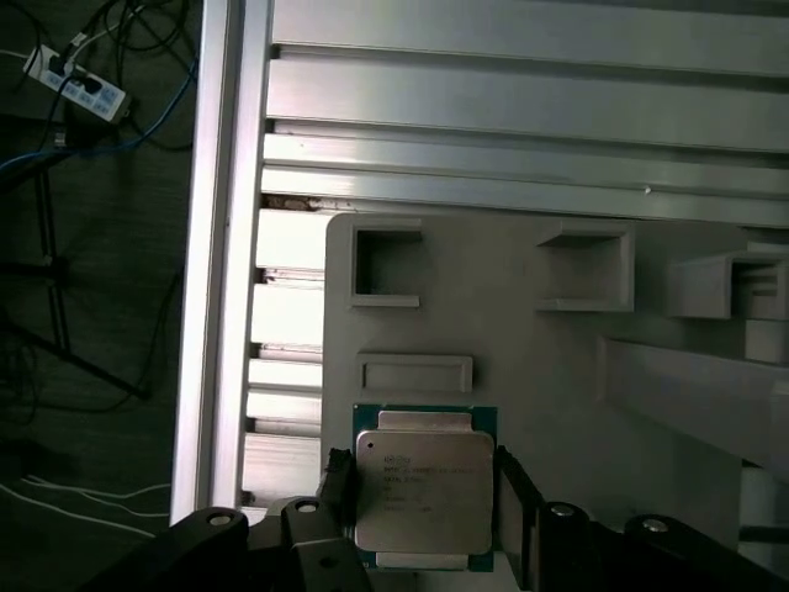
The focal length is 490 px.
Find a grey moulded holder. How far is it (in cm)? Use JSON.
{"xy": [589, 253], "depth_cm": 24.3}
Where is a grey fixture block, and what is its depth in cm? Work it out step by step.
Position in the image: (744, 283)
Edge pixels: (727, 319), (729, 253)
Size in the image = sqrt((729 - 727)^2 + (319 - 253)^2) = 66 px
Physical size ≈ 2.8 cm
Distance = focal length * physical size / size in the image = 490 * 2.8 / 66 = 20.8 cm
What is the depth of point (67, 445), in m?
1.115
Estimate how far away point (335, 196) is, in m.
0.258
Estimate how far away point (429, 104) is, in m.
0.256
